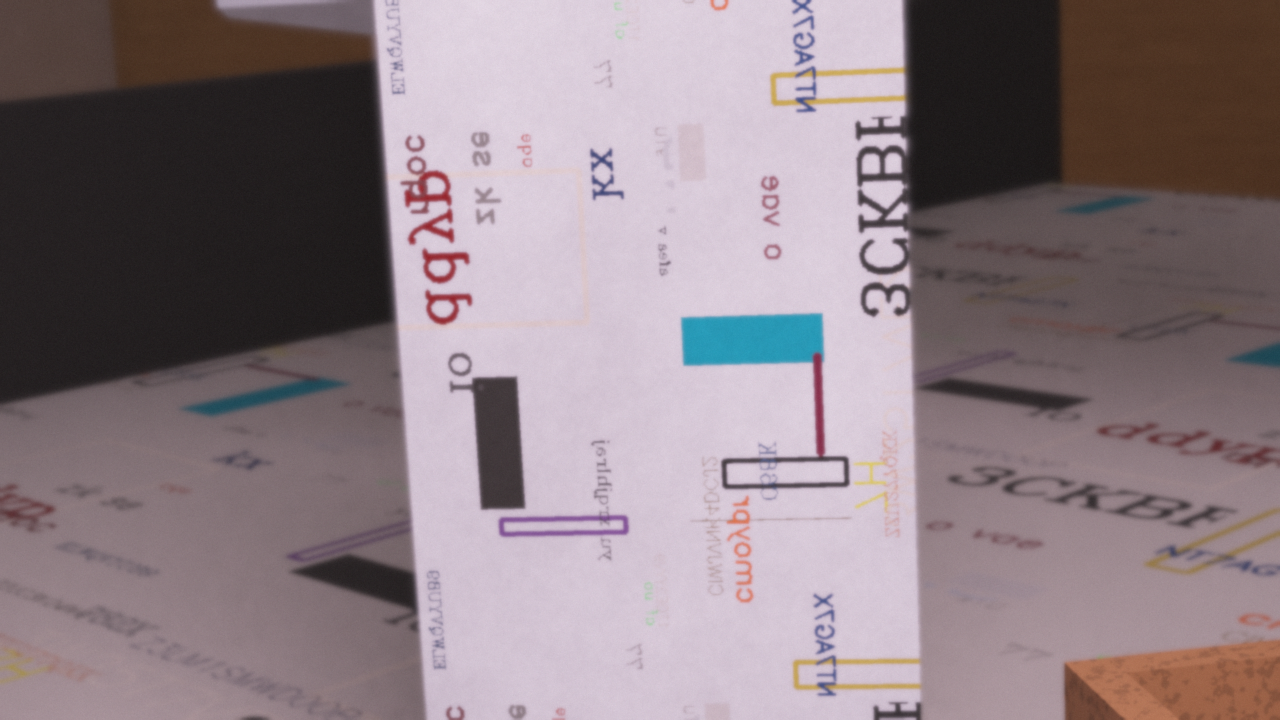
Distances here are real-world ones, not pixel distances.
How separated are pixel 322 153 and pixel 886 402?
0.617 m

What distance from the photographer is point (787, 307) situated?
1.050 feet

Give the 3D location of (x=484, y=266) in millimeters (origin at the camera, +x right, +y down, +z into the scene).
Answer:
(-22, -13, 324)

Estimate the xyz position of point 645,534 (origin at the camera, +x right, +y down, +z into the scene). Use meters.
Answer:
(0.001, 0.025, 0.329)

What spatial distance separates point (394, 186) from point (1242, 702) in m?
0.134

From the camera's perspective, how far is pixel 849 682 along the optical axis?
33.0cm

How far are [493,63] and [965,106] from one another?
0.901m

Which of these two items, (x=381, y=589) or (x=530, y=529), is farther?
(x=381, y=589)

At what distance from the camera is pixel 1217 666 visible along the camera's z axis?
28.2 cm

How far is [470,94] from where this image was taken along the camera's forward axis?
319 mm

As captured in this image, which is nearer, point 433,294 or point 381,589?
point 433,294

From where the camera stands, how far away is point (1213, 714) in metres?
0.283

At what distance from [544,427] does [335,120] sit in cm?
60.5

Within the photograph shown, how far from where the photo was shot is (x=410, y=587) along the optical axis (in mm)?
582

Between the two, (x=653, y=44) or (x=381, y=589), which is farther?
(x=381, y=589)

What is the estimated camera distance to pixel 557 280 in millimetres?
323

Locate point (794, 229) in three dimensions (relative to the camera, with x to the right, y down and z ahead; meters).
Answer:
(0.021, -0.018, 0.318)

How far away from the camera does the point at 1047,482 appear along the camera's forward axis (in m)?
0.650

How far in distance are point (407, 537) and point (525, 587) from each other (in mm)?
299

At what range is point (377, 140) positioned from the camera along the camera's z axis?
36.56 inches

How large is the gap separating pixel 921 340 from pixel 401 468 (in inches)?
9.34
